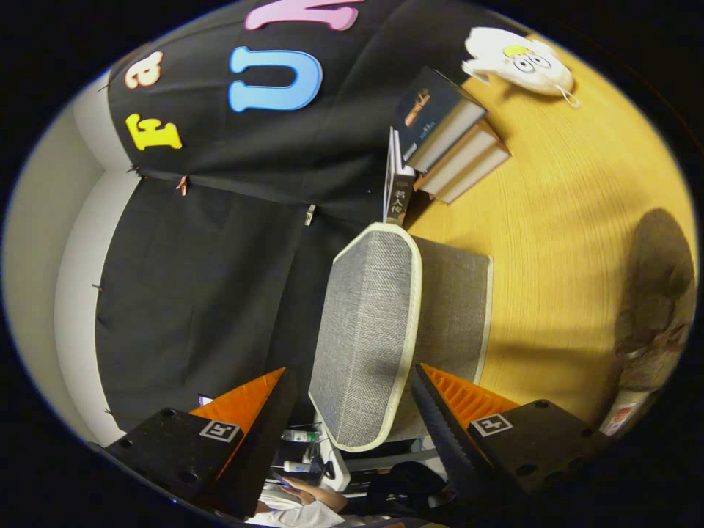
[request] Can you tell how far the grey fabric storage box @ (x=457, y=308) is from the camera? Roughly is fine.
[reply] Maybe 25 centimeters.
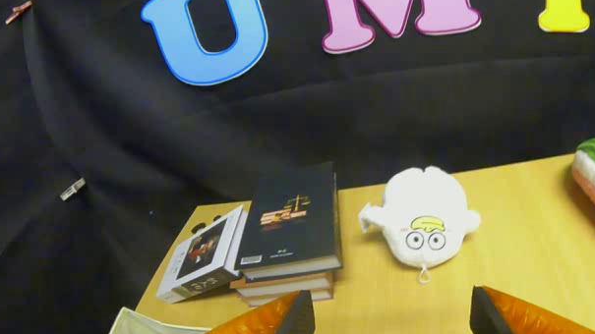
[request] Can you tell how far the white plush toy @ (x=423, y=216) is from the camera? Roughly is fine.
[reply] Maybe 46 centimeters.
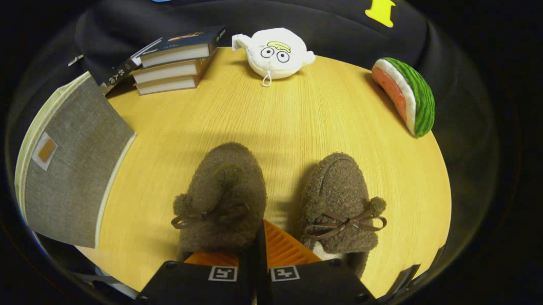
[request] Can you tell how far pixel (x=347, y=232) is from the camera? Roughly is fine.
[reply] Maybe 13 centimeters.
